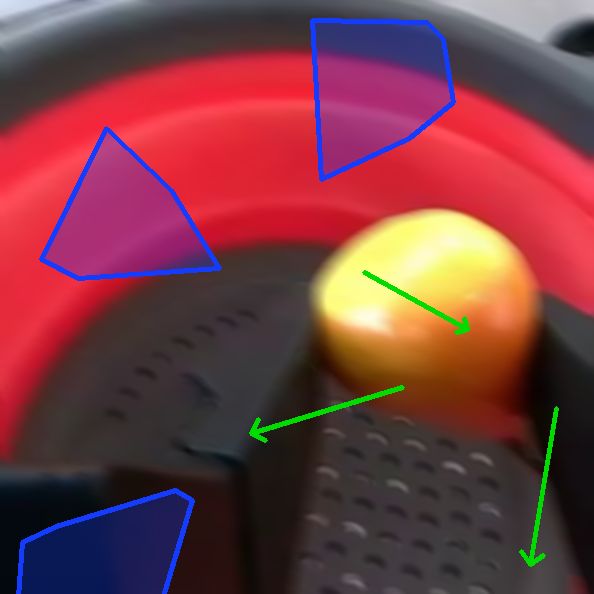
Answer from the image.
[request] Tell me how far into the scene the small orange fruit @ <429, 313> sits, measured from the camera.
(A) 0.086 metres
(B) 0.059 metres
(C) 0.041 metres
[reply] A
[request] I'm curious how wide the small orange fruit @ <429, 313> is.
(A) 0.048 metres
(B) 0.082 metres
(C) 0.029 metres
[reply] C
